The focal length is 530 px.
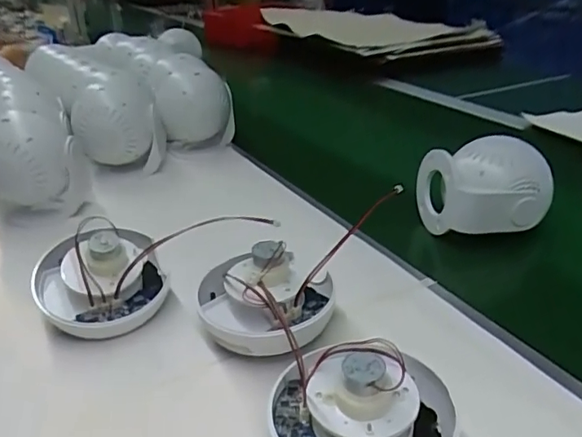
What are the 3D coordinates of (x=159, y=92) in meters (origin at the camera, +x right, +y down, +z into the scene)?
(-0.185, -0.177, 0.747)

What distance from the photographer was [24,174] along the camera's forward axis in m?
0.572

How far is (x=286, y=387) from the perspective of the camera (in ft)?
1.098

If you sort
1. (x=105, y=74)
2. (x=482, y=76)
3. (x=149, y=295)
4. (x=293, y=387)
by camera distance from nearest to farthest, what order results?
1. (x=293, y=387)
2. (x=149, y=295)
3. (x=105, y=74)
4. (x=482, y=76)

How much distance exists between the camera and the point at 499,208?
0.500 m

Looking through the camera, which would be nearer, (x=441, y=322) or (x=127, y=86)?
(x=441, y=322)

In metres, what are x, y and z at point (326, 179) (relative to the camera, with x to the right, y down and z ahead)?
(0.091, -0.099, 1.363)

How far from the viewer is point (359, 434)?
0.917 feet

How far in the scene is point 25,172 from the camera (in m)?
0.570

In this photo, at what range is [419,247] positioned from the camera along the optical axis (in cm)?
58.4

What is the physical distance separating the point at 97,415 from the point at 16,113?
1.161 ft

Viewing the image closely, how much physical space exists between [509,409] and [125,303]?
11.58 inches

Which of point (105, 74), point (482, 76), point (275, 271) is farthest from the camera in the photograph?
point (482, 76)

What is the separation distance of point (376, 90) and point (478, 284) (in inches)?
25.59

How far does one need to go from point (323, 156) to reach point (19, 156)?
2.605 ft

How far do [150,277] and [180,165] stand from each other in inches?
13.58

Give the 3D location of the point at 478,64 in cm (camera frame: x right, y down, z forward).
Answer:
(42.2, -34.7, 120.1)

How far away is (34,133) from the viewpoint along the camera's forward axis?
0.589 m

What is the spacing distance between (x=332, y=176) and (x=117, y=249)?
0.959 m

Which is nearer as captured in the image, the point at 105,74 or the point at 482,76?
the point at 105,74

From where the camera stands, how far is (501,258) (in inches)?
21.36

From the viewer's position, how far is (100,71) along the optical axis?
74.6cm

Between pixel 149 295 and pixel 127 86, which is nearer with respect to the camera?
pixel 149 295
